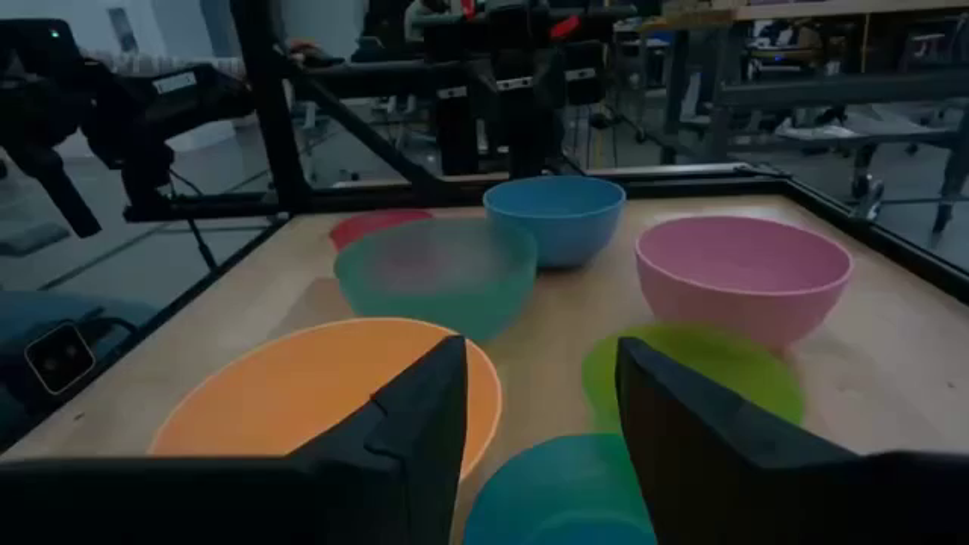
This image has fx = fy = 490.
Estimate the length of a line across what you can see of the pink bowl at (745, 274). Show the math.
Real size ~ 14.2 cm
Edges: (637, 250), (835, 300)
Size in pixels = sqrt((835 - 637)**2 + (300 - 250)**2) = 204 px
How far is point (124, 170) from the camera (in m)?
0.73
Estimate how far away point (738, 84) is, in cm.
224.8
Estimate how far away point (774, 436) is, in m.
0.06
